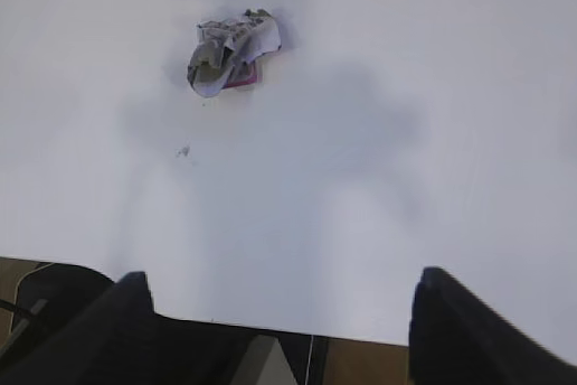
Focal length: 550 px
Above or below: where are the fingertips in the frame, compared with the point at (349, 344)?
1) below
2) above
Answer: 2
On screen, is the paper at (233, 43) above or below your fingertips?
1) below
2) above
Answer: 2
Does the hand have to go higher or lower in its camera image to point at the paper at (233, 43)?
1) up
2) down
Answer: 1
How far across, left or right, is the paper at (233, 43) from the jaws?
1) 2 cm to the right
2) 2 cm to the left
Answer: 2
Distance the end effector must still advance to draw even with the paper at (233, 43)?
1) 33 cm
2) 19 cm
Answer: 2
